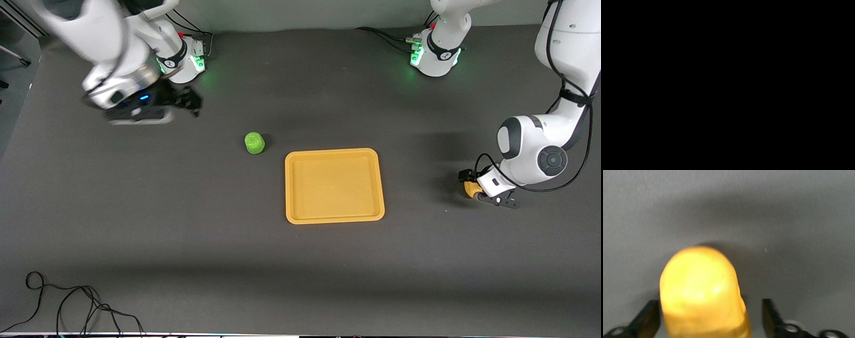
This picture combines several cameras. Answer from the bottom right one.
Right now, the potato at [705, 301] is 6 cm from the gripper tips.
